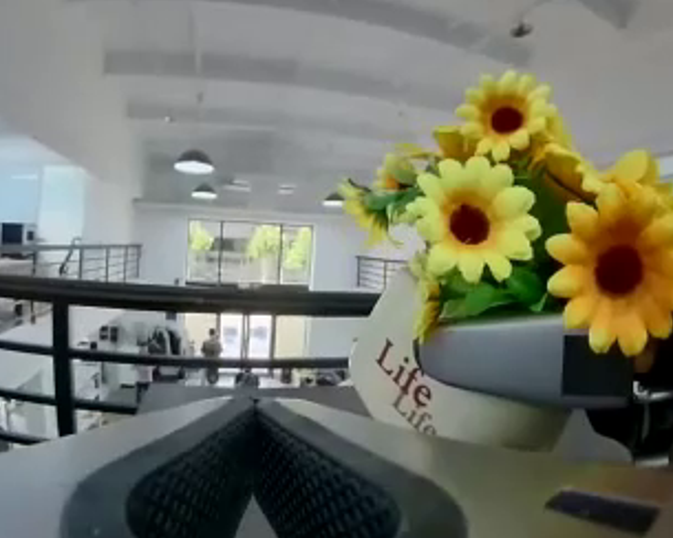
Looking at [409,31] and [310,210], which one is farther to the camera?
[310,210]

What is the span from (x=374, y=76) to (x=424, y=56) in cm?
87.6

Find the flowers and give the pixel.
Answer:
[524,223]

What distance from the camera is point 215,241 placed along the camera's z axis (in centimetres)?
727.8

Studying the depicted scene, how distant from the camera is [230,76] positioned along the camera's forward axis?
4.027 meters

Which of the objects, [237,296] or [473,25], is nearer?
[237,296]

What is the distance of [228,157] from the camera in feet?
21.507

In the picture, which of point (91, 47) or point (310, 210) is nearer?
point (91, 47)

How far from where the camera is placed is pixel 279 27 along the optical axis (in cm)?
334.3

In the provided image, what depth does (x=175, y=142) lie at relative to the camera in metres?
5.951

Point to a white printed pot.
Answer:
(420, 384)

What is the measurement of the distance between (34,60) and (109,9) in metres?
1.094

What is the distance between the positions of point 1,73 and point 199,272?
606.0 centimetres

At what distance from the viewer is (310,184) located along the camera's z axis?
296.41 inches

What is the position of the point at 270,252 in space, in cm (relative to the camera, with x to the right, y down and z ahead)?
(-154.6, -38.4, 780.1)

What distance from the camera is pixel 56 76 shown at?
94.46 inches

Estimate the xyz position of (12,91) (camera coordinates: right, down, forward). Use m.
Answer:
(-2.728, -1.539, 1.762)

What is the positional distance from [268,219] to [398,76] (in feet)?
13.928

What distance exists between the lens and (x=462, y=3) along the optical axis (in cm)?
299.8
